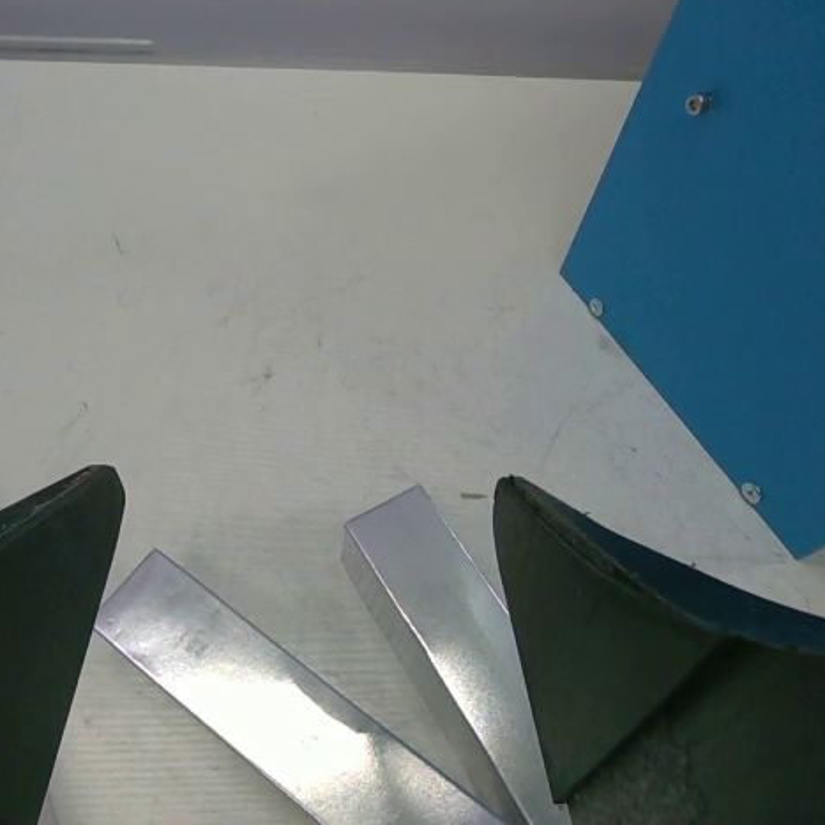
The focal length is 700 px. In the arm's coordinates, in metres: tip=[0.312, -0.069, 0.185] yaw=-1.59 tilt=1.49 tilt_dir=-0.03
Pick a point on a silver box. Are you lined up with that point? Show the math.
Silver box: pixel (440, 613)
Spot straight below the gripper: (303, 653)
Gap right in the picture ≈ 0.052 m
Gap up in the picture ≈ 0.015 m
Picture right, in the arm's axes = (cos(yaw), sin(yaw)) = (cos(-1.59), sin(-1.59)) = (-0.019, -1.000)
Picture up, in the arm's axes = (-sin(yaw), cos(yaw)) = (1.000, -0.019)
Move = gap right · picture right + gap up · picture up = 0.052 · (-0.019, -1.000) + 0.015 · (1.000, -0.019) = (0.014, -0.052) m
Goal = tip + move = (0.312, -0.069) + (0.014, -0.052) = (0.326, -0.121) m
Distance to move = √(0.014² + (-0.052)²) = 0.054 m
Lined up (within 0.02 m)? 0.054 ≥ 0.02, so no
